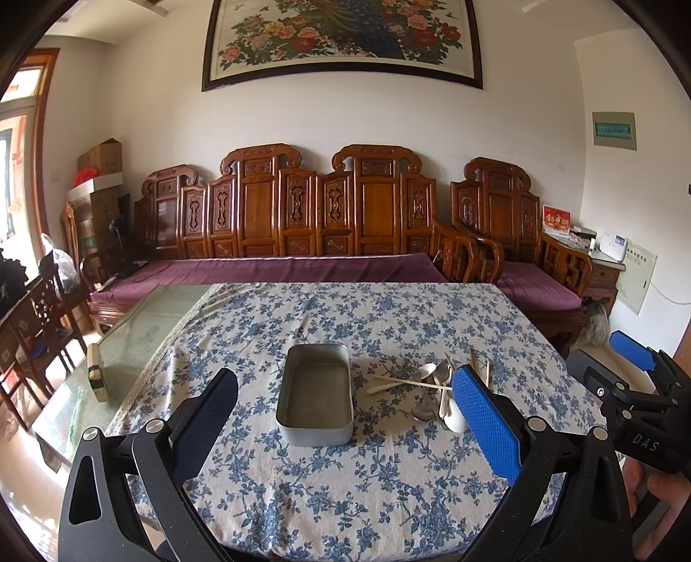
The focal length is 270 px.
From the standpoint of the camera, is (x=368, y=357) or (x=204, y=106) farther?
(x=204, y=106)

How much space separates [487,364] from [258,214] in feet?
4.63

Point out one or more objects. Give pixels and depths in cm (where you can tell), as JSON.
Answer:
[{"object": "glass-topped table", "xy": [130, 355]}, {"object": "small block", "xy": [96, 375]}, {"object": "blue-flowered tablecloth", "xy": [346, 497], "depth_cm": 29.5}, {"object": "empty metal tin", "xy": [316, 392], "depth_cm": 48.2}]

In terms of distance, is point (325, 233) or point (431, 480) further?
point (325, 233)

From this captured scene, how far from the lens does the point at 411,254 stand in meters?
1.50

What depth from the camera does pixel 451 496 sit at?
11.10 inches

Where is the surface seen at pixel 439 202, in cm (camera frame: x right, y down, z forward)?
(57.4, -55.8, 148.6)

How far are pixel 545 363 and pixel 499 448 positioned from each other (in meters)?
0.65

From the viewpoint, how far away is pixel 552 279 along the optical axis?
1208mm

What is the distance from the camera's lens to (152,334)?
621 mm

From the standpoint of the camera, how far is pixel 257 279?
1.23 metres

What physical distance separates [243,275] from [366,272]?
0.61m

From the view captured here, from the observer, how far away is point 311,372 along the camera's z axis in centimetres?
53.1

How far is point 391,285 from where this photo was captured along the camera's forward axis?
90.8 centimetres

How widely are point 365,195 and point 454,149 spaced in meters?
0.65

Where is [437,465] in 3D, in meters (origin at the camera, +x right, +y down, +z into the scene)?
(0.145, 0.268, 0.335)

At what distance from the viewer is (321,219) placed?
147.4cm

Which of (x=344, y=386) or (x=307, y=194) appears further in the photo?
(x=307, y=194)
